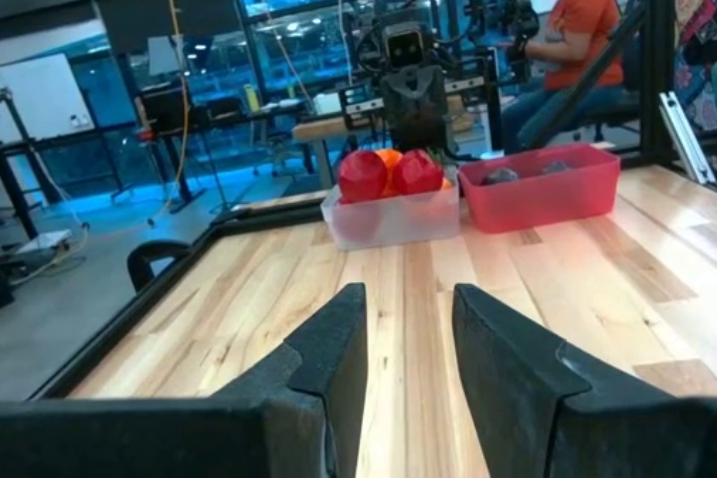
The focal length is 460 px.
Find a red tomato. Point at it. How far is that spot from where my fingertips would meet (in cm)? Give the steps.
Where the fingertips would meet: at (409, 307), depth ≈ 11.0 cm
Red tomato: at (364, 170), depth ≈ 58.0 cm
Ahead = object depth - fingertip depth = 58.0 - 11.0 = 47.0 cm
Right of the fingertips ≈ -1.3 cm
Down from the fingertips ≈ -9.0 cm
Total distance = √(ahead² + right² + down²) = √(47.0² + (-1.3)² + (-9.0)²) = 47.9 cm
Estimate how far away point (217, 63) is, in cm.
362.8
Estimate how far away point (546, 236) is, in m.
0.549
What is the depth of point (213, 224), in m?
0.809
